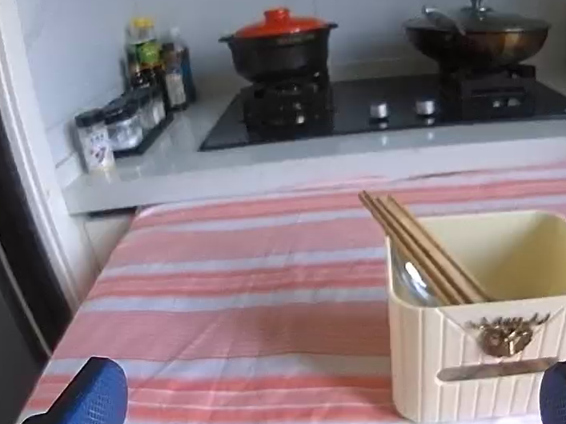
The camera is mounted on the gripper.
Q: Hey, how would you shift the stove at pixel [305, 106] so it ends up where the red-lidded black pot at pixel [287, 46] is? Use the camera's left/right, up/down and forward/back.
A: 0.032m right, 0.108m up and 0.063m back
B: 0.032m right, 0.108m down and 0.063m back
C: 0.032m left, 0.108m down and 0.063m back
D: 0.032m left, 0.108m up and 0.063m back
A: D
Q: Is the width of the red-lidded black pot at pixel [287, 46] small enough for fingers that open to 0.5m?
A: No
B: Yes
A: B
